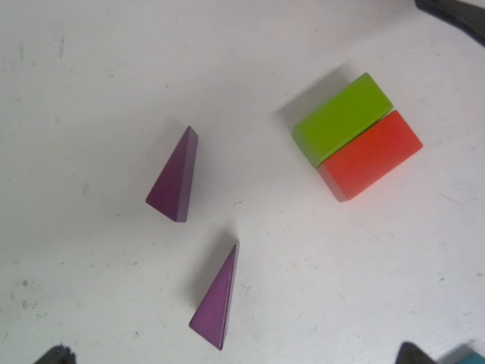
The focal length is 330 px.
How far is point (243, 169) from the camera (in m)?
0.255
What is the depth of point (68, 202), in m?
0.266
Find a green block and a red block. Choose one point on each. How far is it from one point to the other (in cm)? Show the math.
Green block: pixel (359, 106), depth ~ 22.3 cm
Red block: pixel (389, 142), depth ~ 21.8 cm
Difference across the image ~ 2.9 cm
Depth difference = 22.3 - 21.8 = 0.5 cm
Straight-line distance = sqrt(difference across the image**2 + depth difference**2) = sqrt(2.9**2 + 0.5**2) = 2.9 cm
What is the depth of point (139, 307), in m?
0.249
